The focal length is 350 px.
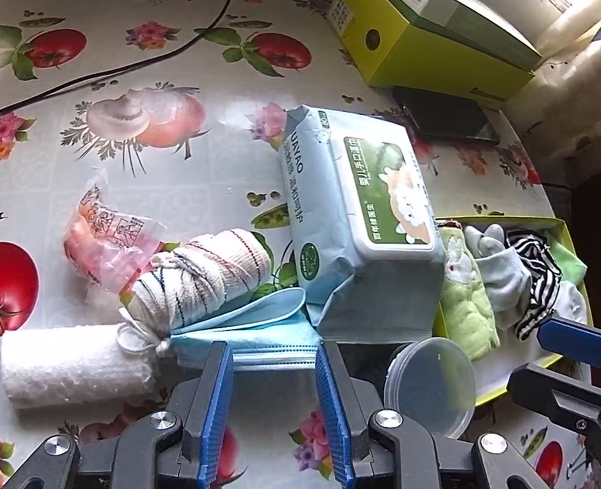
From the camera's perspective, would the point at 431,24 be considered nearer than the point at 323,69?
Yes

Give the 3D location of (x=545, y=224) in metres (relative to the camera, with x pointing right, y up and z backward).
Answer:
(0.313, 0.029, -0.370)

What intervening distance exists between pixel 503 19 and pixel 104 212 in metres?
0.541

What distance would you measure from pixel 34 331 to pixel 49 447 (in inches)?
5.90

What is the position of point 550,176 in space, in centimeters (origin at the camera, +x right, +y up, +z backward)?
(62.1, 17.4, -70.3)

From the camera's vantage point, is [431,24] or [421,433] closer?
[421,433]

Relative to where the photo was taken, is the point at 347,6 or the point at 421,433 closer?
the point at 421,433

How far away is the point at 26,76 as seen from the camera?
0.770ft

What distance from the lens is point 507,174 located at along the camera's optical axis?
41.4 cm

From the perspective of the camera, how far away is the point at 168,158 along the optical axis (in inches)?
9.98

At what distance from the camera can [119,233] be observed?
7.41 inches

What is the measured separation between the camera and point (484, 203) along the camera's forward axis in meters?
0.368

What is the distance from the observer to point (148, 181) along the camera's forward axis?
241 millimetres

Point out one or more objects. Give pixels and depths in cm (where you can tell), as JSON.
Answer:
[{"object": "pink packet", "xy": [107, 239], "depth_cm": 18.5}, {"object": "black cable", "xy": [44, 96]}, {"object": "rolled striped cloth", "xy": [205, 274], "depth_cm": 18.6}, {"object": "green box", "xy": [434, 27], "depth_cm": 29.7}, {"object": "white roll", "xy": [73, 372], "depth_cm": 15.9}]

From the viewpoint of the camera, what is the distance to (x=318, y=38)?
1.262 feet

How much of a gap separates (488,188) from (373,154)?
230 mm

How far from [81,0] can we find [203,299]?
404 mm

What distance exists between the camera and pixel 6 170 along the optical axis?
0.202 metres
